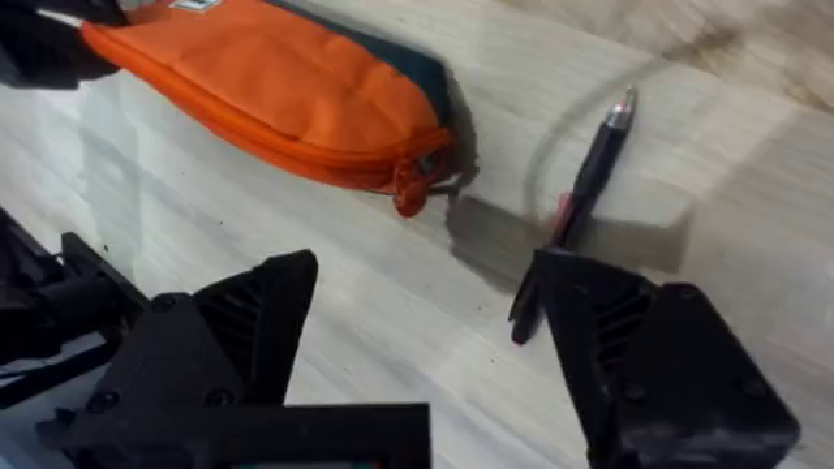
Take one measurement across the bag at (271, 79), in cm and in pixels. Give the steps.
Physical size ≈ 17.9 cm
Edges: (129, 25), (448, 148)
Size in the image = √((448 − 129)² + (148 − 25)²) = 342 px
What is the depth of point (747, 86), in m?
0.19
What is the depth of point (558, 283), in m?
0.16
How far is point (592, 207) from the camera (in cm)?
23.4
